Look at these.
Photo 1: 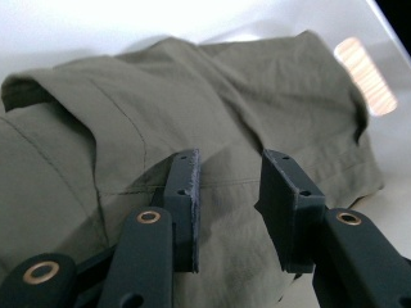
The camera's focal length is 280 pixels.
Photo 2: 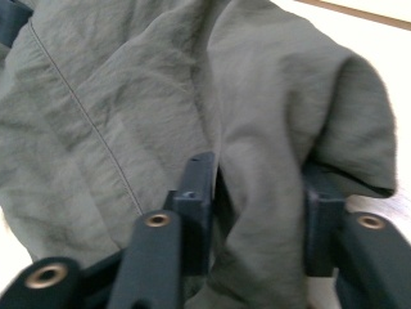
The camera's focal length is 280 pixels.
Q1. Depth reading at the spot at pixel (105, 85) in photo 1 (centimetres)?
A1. 9.4 centimeters

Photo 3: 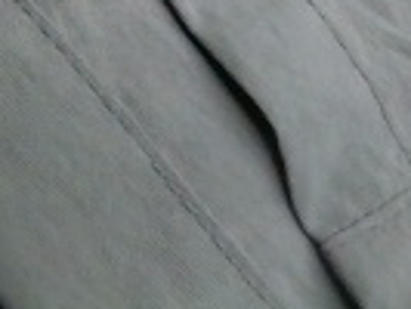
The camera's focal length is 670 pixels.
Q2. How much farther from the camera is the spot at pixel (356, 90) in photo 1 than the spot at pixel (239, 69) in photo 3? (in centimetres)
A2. 13.9 centimeters

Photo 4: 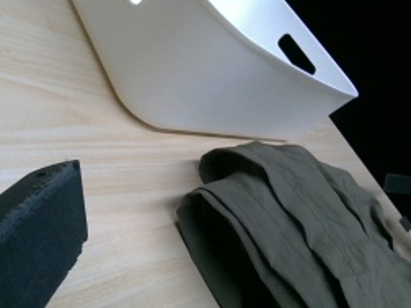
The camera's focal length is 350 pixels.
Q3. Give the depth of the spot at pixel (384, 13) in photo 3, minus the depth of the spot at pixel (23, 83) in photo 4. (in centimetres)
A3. -11.4 centimeters

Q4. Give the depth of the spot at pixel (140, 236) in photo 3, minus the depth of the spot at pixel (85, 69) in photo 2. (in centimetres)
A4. -9.1 centimeters

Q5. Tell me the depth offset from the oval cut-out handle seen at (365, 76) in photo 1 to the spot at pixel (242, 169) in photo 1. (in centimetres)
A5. -10.5 centimeters

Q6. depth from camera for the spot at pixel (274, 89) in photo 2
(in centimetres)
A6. 8.8 centimeters

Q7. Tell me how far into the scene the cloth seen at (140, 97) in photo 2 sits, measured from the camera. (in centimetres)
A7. 13.4 centimeters

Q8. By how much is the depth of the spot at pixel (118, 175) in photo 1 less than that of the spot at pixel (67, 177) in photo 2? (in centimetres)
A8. 5.7 centimeters

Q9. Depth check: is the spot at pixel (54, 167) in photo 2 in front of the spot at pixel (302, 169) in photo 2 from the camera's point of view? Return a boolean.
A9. False

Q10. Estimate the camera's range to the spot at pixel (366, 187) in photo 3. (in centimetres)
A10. 7.3 centimeters

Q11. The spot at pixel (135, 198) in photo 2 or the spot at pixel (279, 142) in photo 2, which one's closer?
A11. The spot at pixel (279, 142) in photo 2

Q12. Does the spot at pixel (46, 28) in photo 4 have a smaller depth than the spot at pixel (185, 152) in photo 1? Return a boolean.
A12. False

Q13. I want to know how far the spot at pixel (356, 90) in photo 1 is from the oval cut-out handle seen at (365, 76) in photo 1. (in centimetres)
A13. 3.0 centimeters

